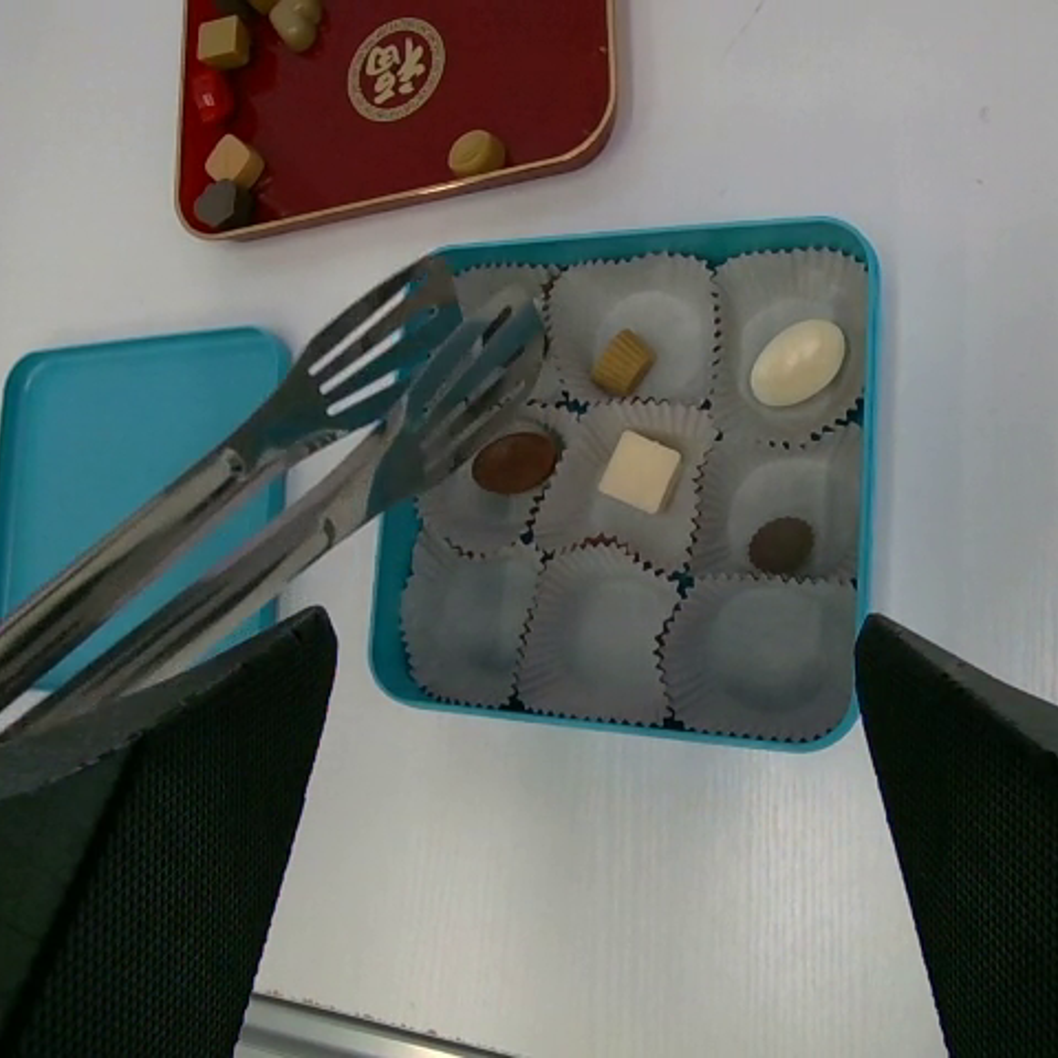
40 millimetres of clearance, enough for the cream square? Reply YES or NO.
Answer: YES.
10 millimetres of clearance, enough for the chocolate at pixel <783, 541>? Reply YES or NO.
Answer: NO.
Do you think the red tray or the chocolate at pixel <783, 541> is closer to the camera?
Answer: The chocolate, by the look of it.
